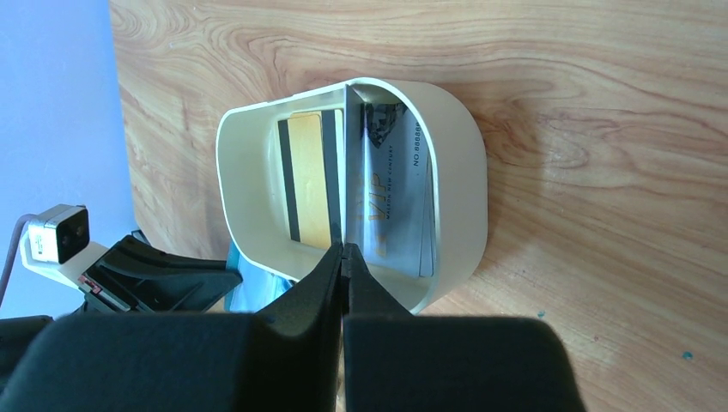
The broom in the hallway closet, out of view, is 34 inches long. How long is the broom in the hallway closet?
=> The broom in the hallway closet is 34 inches long.
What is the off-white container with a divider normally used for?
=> Holding and organizing small items.
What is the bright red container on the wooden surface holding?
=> The container is off-white, not red; it holds cards.
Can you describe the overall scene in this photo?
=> An off-white rounded container with a divider sits on a wood-grain surface, with cards in both of its compartments. Dark gripper fingers reach in from the bottom edge, and another black gripper-like device with a small white camera-like box is at the left. A plain blue area fills the upper left corner.
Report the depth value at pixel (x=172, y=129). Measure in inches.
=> Around 18.0 inches.
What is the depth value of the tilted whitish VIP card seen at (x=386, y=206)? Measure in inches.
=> Around 7.5 inches.
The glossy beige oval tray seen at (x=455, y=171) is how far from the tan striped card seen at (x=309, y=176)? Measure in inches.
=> Around 5.0 inches.
